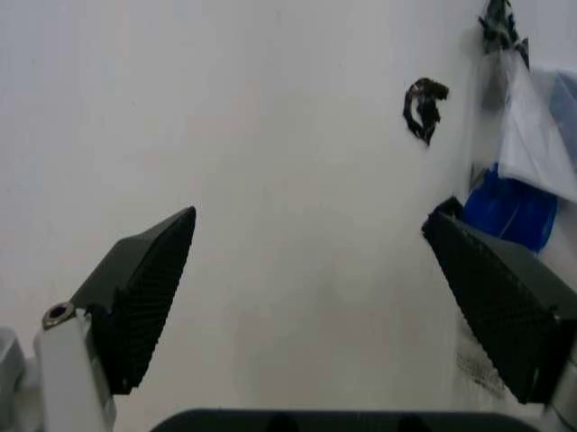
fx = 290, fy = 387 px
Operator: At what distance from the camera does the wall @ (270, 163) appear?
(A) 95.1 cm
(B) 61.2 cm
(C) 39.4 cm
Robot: C
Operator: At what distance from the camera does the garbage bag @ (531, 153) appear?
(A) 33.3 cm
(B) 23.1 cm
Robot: A
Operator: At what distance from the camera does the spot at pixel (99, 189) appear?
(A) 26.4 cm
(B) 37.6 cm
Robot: B
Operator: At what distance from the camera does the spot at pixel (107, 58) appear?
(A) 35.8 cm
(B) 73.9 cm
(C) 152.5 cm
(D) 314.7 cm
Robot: A
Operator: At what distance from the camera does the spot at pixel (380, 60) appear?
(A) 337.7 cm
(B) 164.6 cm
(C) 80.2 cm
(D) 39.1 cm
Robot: D
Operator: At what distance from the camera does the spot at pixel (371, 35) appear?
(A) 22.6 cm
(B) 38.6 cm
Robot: B
